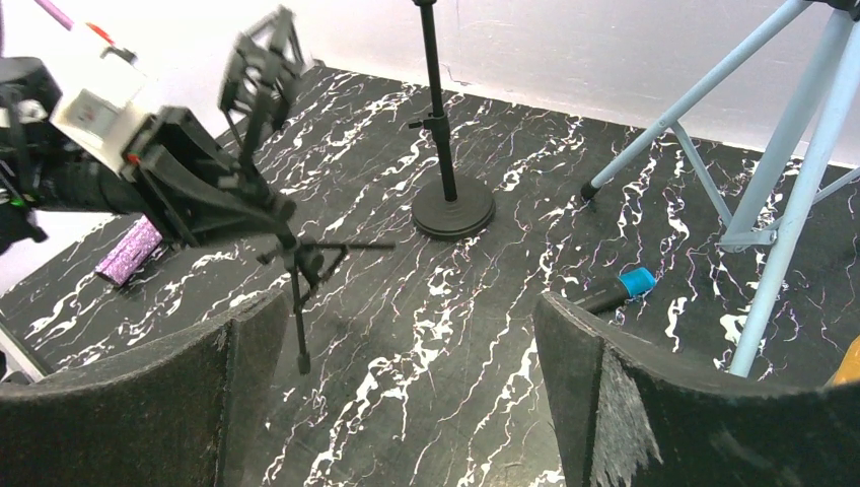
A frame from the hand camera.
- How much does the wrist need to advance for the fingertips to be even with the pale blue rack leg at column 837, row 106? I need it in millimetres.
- around 158 mm
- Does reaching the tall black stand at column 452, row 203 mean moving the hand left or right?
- right
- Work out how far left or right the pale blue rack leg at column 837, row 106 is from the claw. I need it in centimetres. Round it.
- 27 cm to the right
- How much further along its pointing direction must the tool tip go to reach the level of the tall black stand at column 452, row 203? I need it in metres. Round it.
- around 0.34 m
